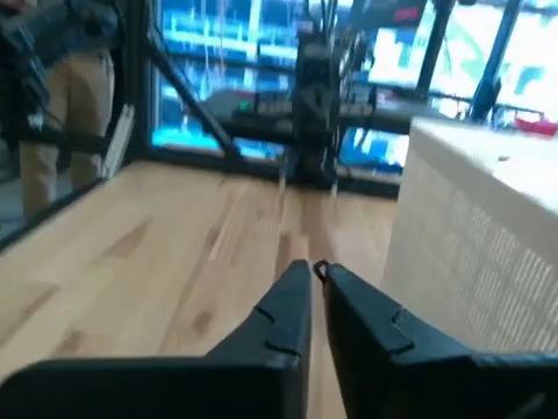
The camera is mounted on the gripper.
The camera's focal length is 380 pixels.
If I'm looking through this camera, how far away is point (x=401, y=325)? Around 6.7 cm.
Compared with point (x=333, y=283), is point (x=197, y=264) closer to the camera? No.
Okay, point (x=513, y=147) versus point (x=395, y=109): which one's closer to the camera? Point (x=513, y=147).
How far is point (x=481, y=320) away from point (x=165, y=179)? Around 60.8 cm.
point (x=165, y=179) further than 50 cm from cam Yes.
How far does point (x=395, y=109) sit from point (x=401, y=325)? Around 106.6 cm.
Camera distance of point (x=481, y=320)? Around 21.8 cm.
